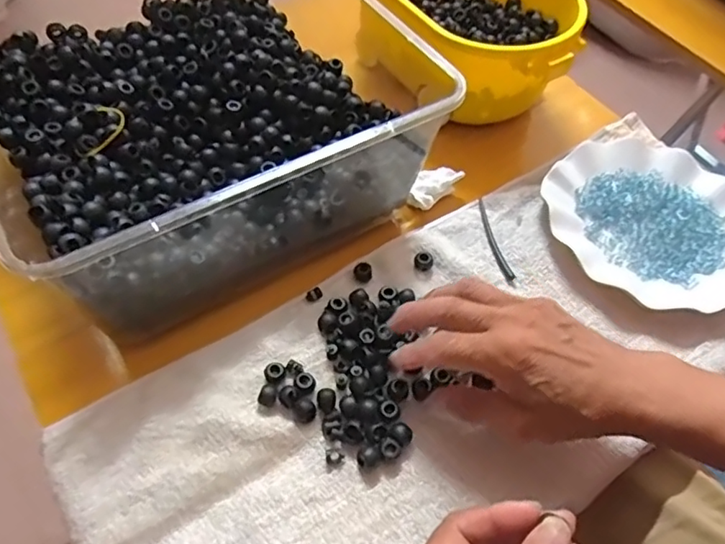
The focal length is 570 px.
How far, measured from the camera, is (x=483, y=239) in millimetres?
489

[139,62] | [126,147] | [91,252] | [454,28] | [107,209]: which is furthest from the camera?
[454,28]

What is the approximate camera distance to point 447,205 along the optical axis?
518 millimetres

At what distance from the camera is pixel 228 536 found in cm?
34.8

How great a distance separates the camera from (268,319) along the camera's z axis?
43.7 cm

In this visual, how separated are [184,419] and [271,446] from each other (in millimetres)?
63

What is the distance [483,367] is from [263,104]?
0.28 metres

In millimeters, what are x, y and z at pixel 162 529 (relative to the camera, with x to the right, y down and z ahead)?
(-123, 158, 350)

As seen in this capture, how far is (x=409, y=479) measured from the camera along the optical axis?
37.5cm

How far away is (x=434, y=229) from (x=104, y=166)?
264mm

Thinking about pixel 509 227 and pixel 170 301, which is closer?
pixel 170 301

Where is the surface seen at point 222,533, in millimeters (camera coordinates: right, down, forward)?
(-86, 160, 349)

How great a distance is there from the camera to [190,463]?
0.37m

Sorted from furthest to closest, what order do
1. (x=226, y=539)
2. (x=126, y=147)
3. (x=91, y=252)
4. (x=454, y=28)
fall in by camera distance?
1. (x=454, y=28)
2. (x=126, y=147)
3. (x=226, y=539)
4. (x=91, y=252)

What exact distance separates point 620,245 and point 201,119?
36.5 cm

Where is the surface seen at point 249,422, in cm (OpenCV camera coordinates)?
(-7.6, 10.2, 38.4)

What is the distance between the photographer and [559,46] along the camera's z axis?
0.49 metres

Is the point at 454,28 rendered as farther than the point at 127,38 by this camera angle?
Yes

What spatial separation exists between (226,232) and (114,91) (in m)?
0.16

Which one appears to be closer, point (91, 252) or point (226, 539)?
point (91, 252)

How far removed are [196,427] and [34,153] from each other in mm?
231

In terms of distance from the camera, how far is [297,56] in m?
0.51

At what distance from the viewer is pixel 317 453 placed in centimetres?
37.9
